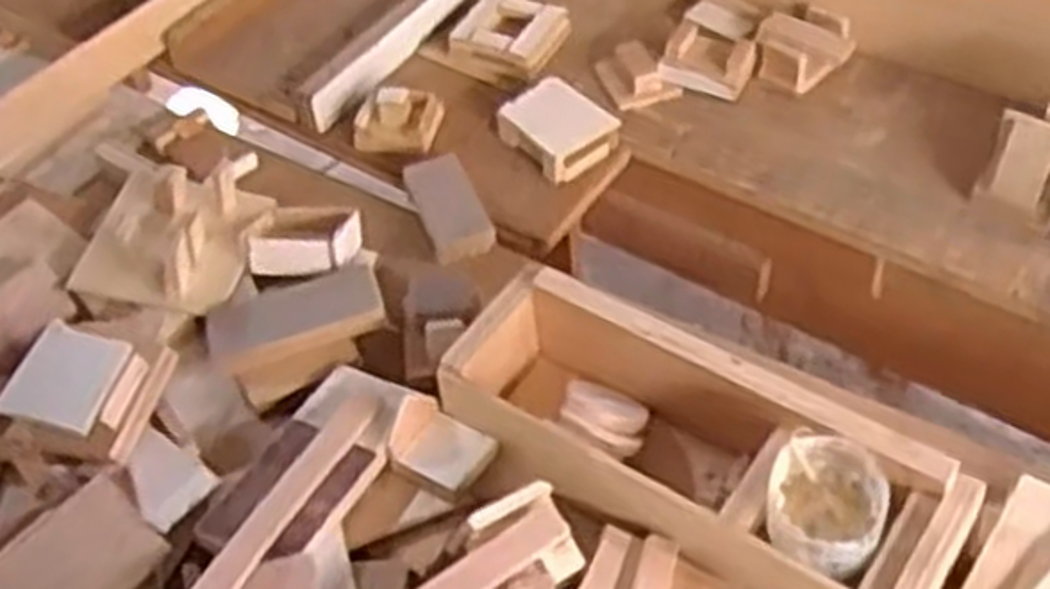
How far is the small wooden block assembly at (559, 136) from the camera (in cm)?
104.3
